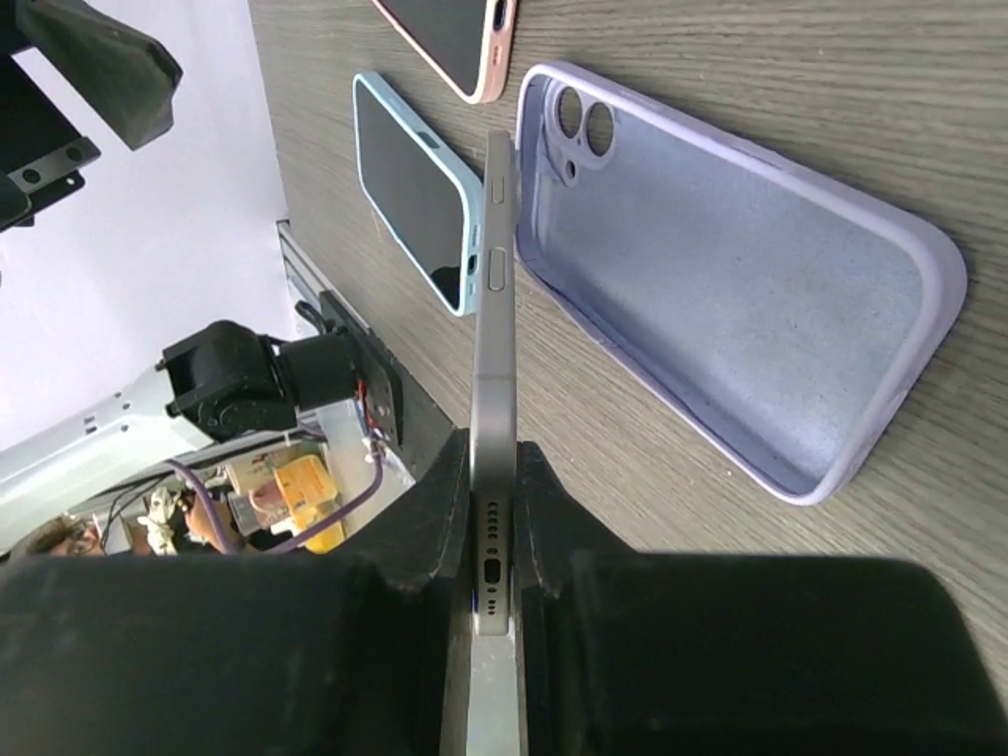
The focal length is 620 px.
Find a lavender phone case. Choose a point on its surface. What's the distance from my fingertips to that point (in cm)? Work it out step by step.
Where the fingertips would meet: pixel (494, 452), depth ≈ 14.9 cm
Lavender phone case: pixel (772, 298), depth ≈ 15.7 cm
Ahead = object depth - fingertip depth = 15.7 - 14.9 = 0.8 cm
Right of the fingertips ≈ 7.1 cm
Down from the fingertips ≈ -3.8 cm
Total distance = sqrt(ahead^2 + right^2 + down^2) = sqrt(0.8^2 + 7.1^2 + (-3.8)^2) = 8.1 cm
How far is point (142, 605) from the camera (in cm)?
3.2
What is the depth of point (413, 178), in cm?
31.4
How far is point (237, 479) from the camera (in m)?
0.96
